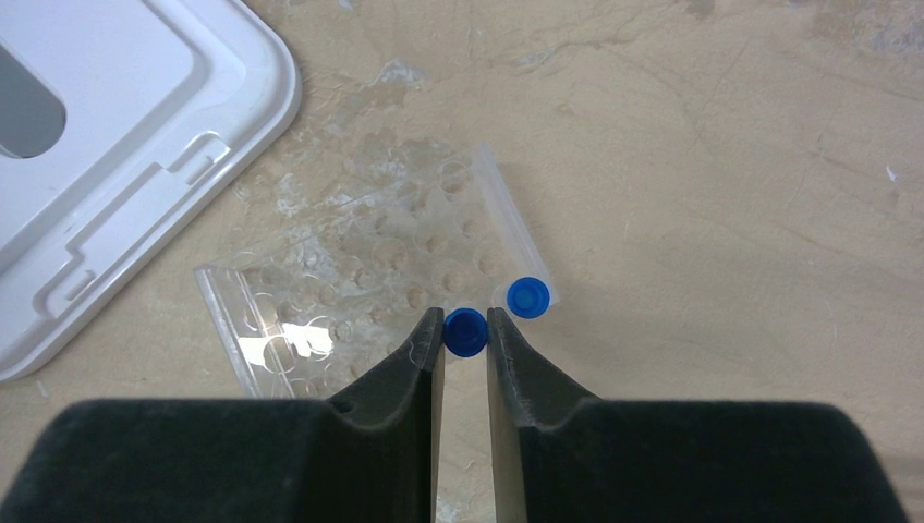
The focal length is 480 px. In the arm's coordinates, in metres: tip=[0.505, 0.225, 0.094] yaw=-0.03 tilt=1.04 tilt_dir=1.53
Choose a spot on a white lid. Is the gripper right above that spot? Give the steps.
White lid: pixel (168, 73)
Going straight down, the gripper lands at: (465, 317)
Error right in the picture: about -0.138 m
Error up in the picture: about 0.115 m
Picture right, in the arm's axes = (cos(yaw), sin(yaw)) = (cos(-0.03), sin(-0.03)) = (1.000, -0.030)
Picture up, in the arm's axes = (-sin(yaw), cos(yaw)) = (0.030, 1.000)
Move = error right * picture right + error up * picture up = -0.138 * (1.000, -0.030) + 0.115 * (0.030, 1.000) = (-0.135, 0.119) m
Goal = tip + move = (0.505, 0.225) + (-0.135, 0.119) = (0.370, 0.344) m
Length of the move = sqrt((-0.135)^2 + 0.119^2) = 0.180 m
Lined up (within 0.02 m)? 0.180 >= 0.02, so no
